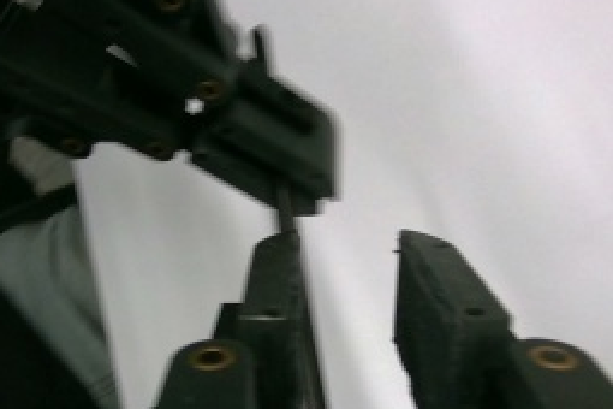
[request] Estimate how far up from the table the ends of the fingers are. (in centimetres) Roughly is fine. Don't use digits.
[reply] Ten centimetres.
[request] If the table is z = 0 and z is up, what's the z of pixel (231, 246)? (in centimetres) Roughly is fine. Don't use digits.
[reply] Zero centimetres.
